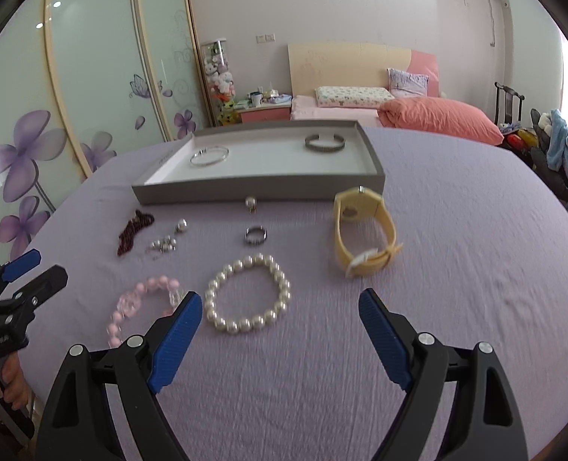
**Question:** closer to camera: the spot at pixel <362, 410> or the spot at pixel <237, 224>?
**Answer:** The spot at pixel <362, 410>

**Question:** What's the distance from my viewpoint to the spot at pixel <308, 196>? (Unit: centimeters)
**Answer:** Roughly 24.6 centimeters

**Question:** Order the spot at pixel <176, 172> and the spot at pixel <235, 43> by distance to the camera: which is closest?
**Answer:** The spot at pixel <176, 172>

